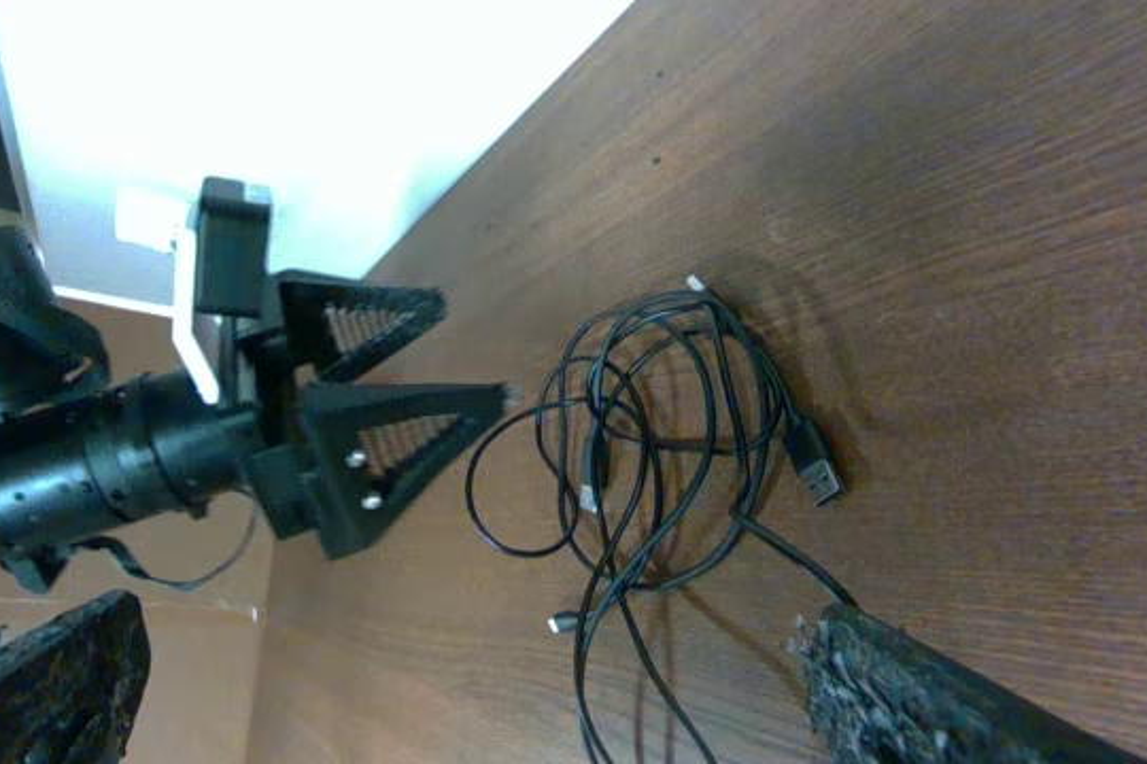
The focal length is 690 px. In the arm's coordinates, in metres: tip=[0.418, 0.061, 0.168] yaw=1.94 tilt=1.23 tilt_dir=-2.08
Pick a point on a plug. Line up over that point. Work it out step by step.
Plug: at (803, 444)
Spot straight below the gripper: (1089, 650)
Gap right in the image: about -0.068 m
Gap up in the image: about 0.073 m
Image right, in the arm's axes = (cos(yaw), sin(yaw)) = (cos(1.94), sin(1.94)) = (-0.361, 0.933)
Image up, in the arm's axes = (-sin(yaw), cos(yaw)) = (-0.933, -0.361)
Move = gap right * image right + gap up * image up = -0.068 * (-0.361, 0.933) + 0.073 * (-0.933, -0.361) = (-0.044, -0.090) m
New position = tip + move = (0.418, 0.061) + (-0.044, -0.090) = (0.374, -0.029) m
Length of the move = sqrt((-0.044)^2 + (-0.090)^2) = 0.100 m
Lined up before the move (within 0.02 m)? 0.100 >= 0.02, so no
